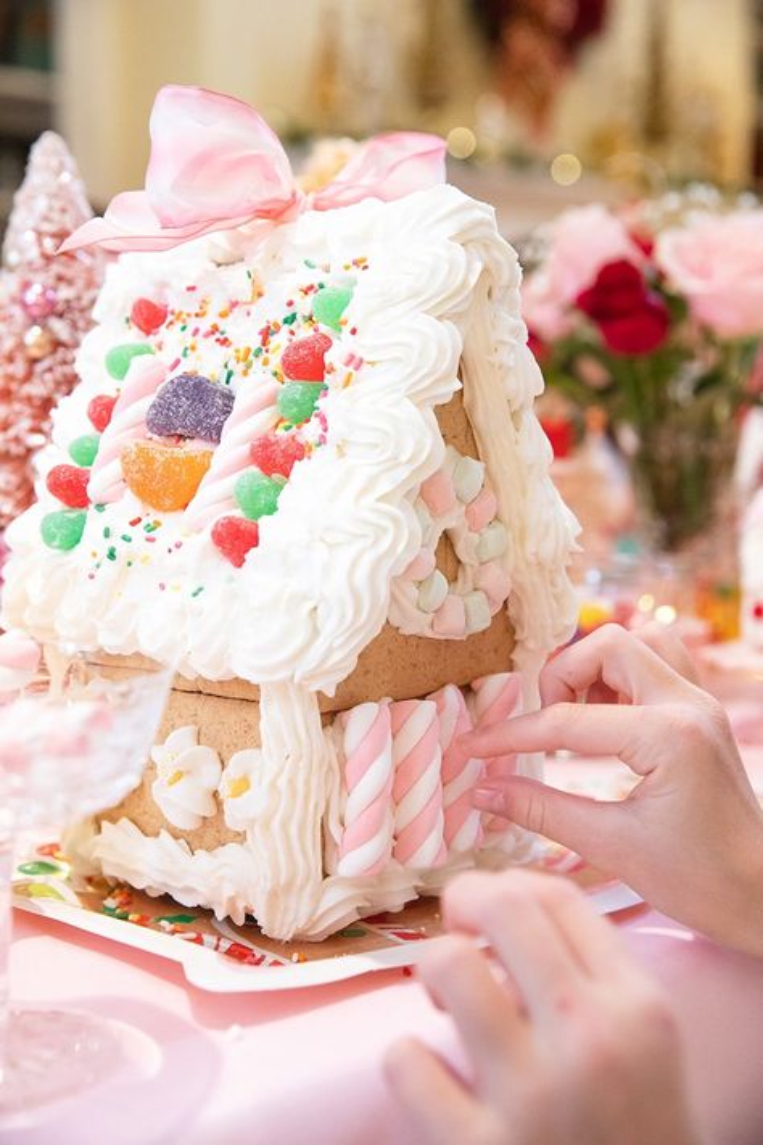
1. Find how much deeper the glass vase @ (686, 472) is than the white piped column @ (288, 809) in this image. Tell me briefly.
702 mm.
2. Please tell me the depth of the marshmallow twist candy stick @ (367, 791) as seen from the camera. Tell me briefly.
Maybe 800 mm.
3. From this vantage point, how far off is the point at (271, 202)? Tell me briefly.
The point at (271, 202) sits about 859 mm away.
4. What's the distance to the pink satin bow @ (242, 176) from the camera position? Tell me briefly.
It's roughly 861 mm from the lens.
